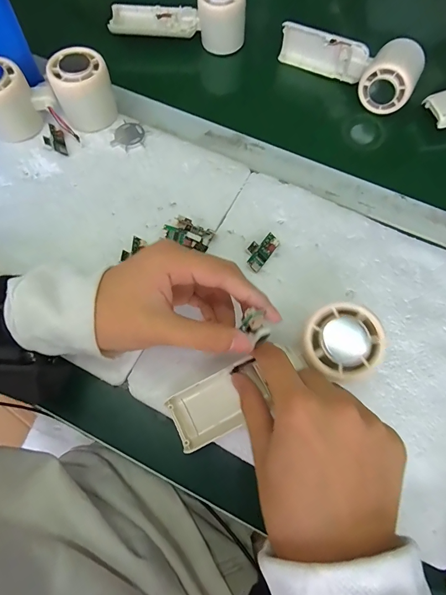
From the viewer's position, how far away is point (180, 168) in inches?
13.95

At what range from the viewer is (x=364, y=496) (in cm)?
17.7

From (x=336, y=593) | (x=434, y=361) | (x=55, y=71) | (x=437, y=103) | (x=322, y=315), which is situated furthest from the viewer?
(x=437, y=103)

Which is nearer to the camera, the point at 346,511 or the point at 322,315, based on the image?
the point at 346,511

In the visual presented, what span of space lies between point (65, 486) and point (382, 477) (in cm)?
26.0

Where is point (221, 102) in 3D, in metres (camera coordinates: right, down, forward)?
(-0.003, -0.287, 0.514)

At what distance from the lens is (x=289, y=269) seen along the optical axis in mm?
322

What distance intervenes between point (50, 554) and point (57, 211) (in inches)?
11.41

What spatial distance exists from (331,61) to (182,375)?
0.40m

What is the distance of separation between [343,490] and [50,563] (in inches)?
8.90

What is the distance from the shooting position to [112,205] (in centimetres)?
34.3

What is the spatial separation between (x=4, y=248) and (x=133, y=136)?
171 mm

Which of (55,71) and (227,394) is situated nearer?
(227,394)

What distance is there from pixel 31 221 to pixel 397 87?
1.322 feet

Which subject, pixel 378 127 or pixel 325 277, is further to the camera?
pixel 378 127

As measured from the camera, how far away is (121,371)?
0.29 m

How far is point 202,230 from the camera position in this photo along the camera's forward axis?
32.2 cm

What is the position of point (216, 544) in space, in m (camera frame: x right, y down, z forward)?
(-0.006, 0.245, 0.345)

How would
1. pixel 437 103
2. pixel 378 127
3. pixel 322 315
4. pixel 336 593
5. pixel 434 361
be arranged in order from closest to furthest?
pixel 336 593 → pixel 322 315 → pixel 434 361 → pixel 437 103 → pixel 378 127

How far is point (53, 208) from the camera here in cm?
34.2

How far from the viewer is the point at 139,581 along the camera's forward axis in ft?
0.93

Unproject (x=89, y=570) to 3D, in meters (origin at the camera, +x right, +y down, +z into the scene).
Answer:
(-0.102, 0.209, 0.266)

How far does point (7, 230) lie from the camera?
0.33 m
